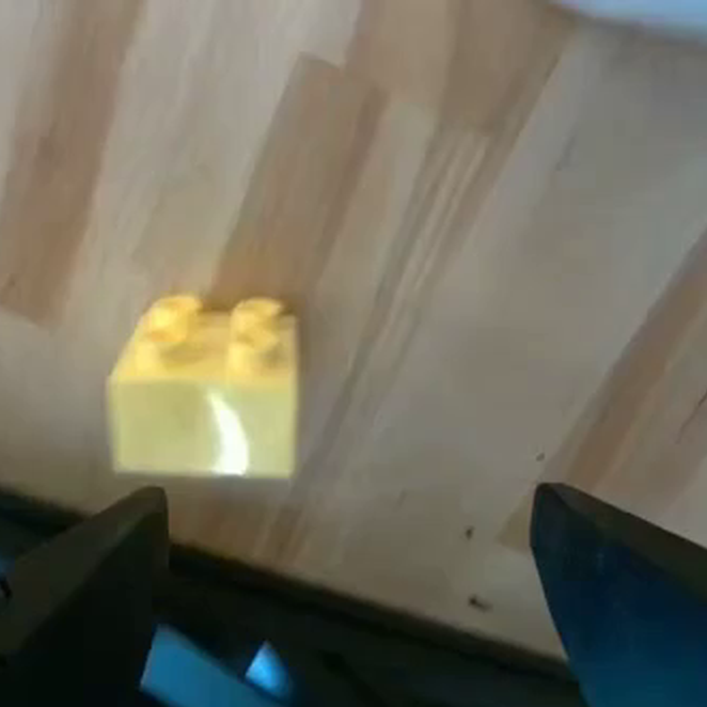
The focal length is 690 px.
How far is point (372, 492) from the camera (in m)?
0.167
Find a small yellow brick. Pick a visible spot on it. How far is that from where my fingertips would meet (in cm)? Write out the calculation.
Where the fingertips would meet: pixel (358, 512), depth ≈ 11.0 cm
Small yellow brick: pixel (206, 387), depth ≈ 12.0 cm
Forward = object depth - fingertip depth = 12.0 - 11.0 = 1.0 cm
Right of the fingertips ≈ -2.5 cm
Down from the fingertips ≈ -2.0 cm
Distance = √(forward² + right² + down²) = √(1.0² + (-2.5)² + (-2.0)²) = 3.4 cm
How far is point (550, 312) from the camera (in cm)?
14.7
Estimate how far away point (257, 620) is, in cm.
16.3
